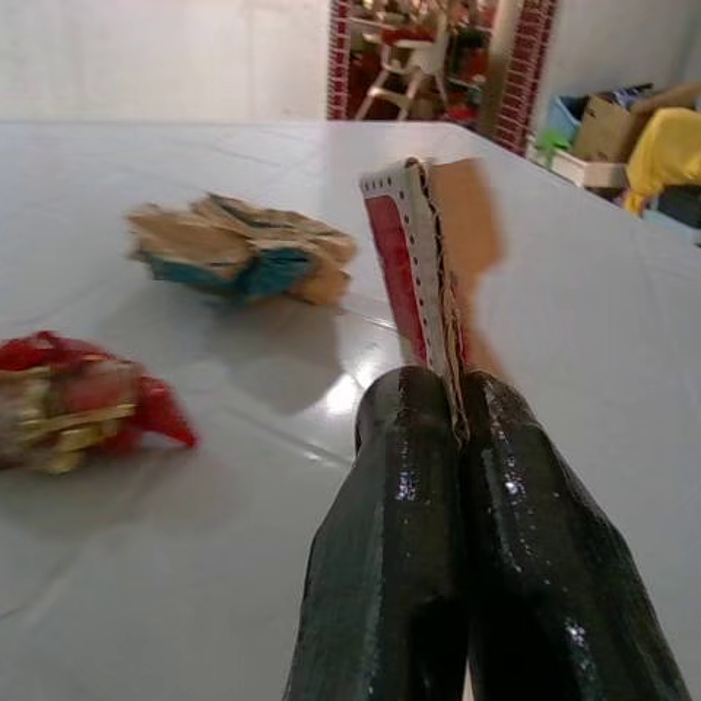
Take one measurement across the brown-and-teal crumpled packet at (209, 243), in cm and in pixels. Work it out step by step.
True span ≈ 11.8 cm
Edge pixels: (128, 225), (349, 275)
Span in pixels = √((349 - 128)² + (275 - 225)²) = 227 px
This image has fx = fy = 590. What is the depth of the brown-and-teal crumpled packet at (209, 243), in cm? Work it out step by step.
Depth = focal length · true span / span in pixels = 590 · 11.8 / 227 = 30.7 cm
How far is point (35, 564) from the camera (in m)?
0.185
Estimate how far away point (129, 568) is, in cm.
18.7
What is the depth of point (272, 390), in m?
0.270
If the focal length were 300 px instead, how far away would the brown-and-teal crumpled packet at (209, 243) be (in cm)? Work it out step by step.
Depth = focal length · true span / span in pixels = 300 · 11.8 / 227 = 15.6 cm
